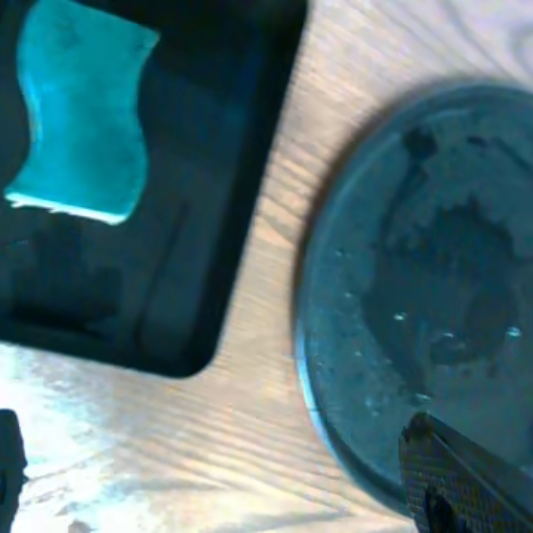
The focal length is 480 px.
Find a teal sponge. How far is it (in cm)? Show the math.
Location: (79, 113)
Endpoints: (25, 106), (138, 116)
Span in the image = √((138 - 25)² + (116 - 106)²) = 113 px
Real span ≈ 6.4 cm
Distance = focal length · real span / span in the image = 480 · 6.4 / 113 = 27.2 cm
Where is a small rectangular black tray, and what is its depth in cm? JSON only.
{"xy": [222, 193], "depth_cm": 33.4}
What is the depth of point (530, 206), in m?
0.421
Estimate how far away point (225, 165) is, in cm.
33.4
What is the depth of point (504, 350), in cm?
42.1
